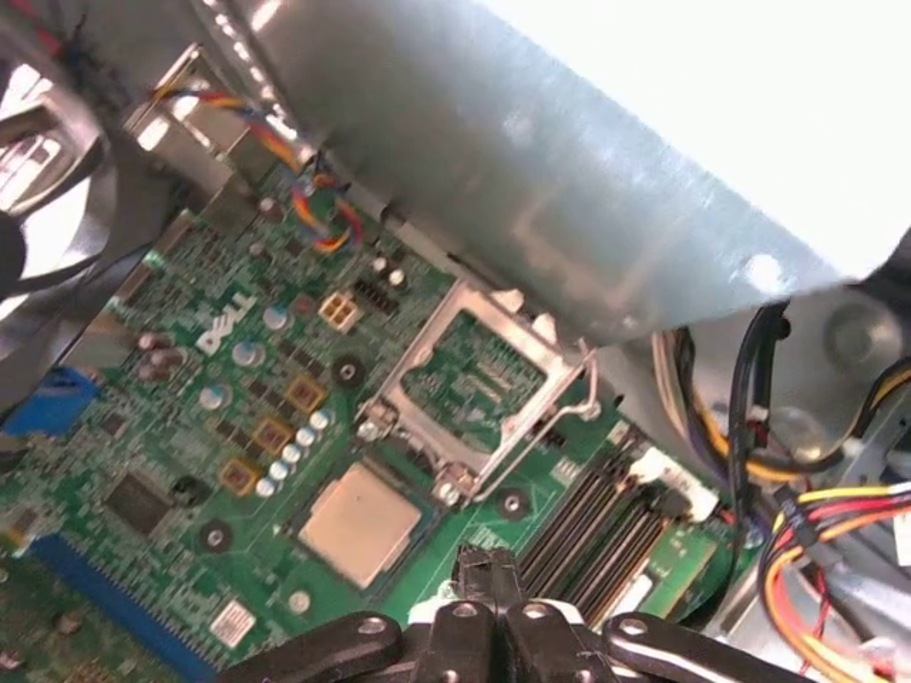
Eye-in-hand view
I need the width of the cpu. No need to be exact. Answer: 35 mm
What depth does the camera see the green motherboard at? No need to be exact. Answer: 202 mm
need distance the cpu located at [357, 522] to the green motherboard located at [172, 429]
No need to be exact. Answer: 76 mm
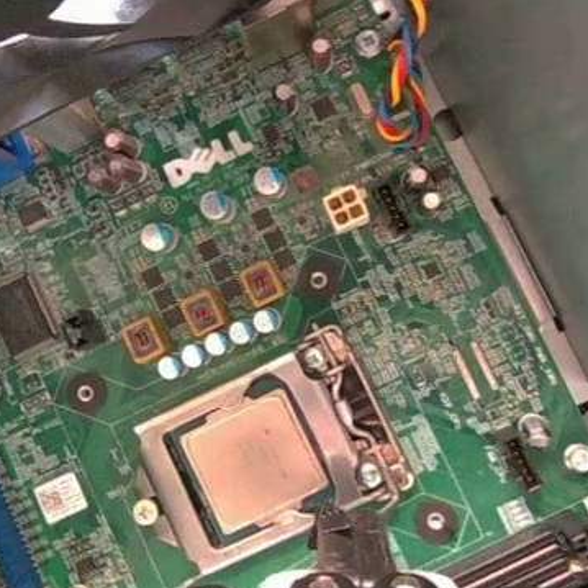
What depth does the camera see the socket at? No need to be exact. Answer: 184 mm
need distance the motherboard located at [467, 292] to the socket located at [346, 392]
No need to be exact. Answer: 45 mm
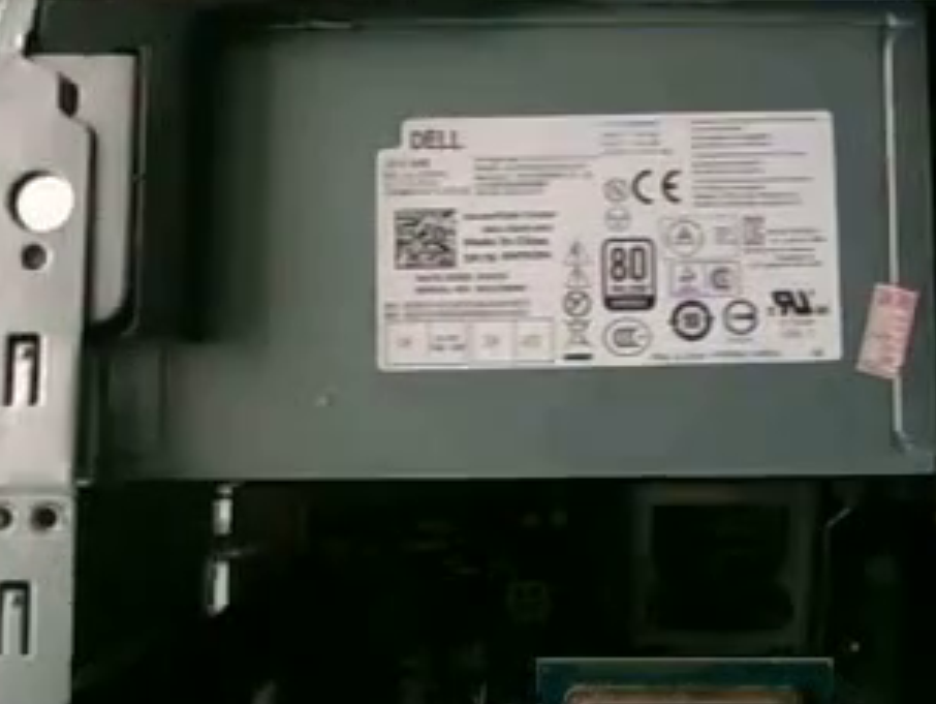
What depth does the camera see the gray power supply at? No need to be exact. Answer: 207 mm
